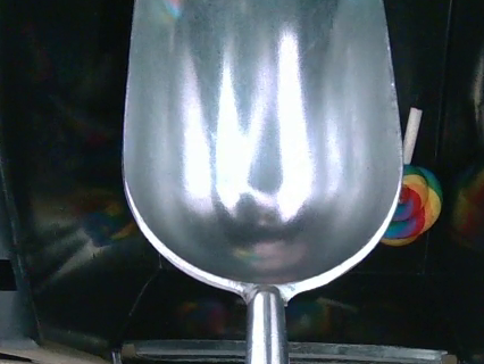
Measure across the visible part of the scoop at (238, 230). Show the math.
True size ~ 4.8 cm
Edge pixels: (142, 230), (383, 230)
Size in pixels = 383 - 142 = 241 px
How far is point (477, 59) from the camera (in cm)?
12.2
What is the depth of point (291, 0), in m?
0.112
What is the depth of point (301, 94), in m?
0.108
